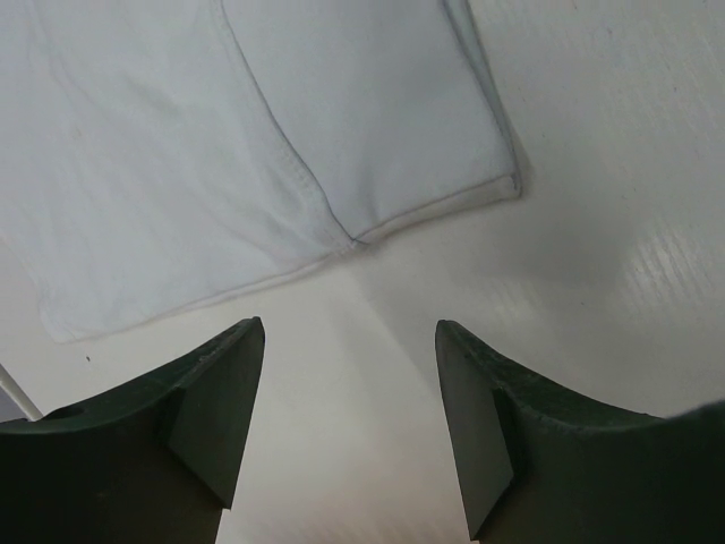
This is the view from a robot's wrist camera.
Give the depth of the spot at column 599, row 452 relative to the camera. 0.047 meters
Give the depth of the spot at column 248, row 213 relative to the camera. 0.199 meters
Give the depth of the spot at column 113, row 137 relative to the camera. 0.219 meters
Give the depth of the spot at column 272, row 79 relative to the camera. 0.162 meters
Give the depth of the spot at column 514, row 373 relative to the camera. 0.093 meters
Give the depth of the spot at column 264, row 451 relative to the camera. 0.301 meters
